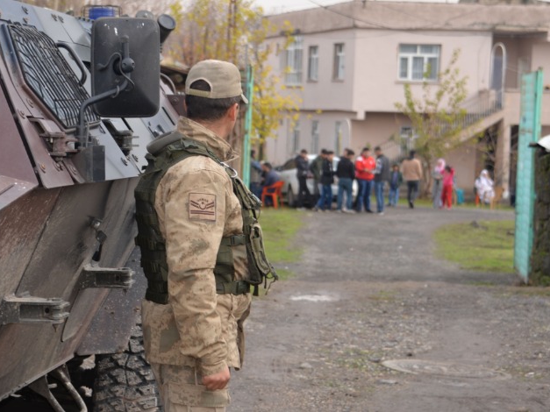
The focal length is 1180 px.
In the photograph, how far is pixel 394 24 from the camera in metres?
38.8

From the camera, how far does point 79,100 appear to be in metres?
5.11

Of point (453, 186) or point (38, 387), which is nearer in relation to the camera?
point (38, 387)

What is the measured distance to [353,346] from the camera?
30.7ft

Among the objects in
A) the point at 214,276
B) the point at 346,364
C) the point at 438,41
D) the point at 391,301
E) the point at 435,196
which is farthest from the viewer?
the point at 438,41

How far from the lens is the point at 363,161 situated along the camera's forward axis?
84.7 ft

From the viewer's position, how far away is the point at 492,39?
129ft

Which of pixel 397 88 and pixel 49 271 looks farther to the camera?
pixel 397 88

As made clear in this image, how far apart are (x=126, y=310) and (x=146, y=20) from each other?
188 cm

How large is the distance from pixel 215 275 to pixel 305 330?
6.08 m

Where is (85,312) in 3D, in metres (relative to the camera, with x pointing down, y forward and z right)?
(0.49, 5.39, -0.86)

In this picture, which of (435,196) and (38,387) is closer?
(38,387)

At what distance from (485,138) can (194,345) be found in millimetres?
36352

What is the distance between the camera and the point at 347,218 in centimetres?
2471

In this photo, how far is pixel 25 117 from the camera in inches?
169

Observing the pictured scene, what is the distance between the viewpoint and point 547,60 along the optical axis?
3964 cm

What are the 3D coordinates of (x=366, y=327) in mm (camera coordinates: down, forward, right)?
(1080, 10457, 811)

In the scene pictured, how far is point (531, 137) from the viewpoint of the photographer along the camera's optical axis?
47.8ft

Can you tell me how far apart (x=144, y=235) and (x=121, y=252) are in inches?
65.1

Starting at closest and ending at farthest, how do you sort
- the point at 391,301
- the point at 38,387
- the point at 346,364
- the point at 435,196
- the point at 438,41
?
1. the point at 38,387
2. the point at 346,364
3. the point at 391,301
4. the point at 435,196
5. the point at 438,41

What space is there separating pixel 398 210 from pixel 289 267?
13313mm

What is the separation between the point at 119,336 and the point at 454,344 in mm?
4588

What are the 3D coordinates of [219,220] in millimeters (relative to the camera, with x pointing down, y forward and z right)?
(48, 3947, -185)
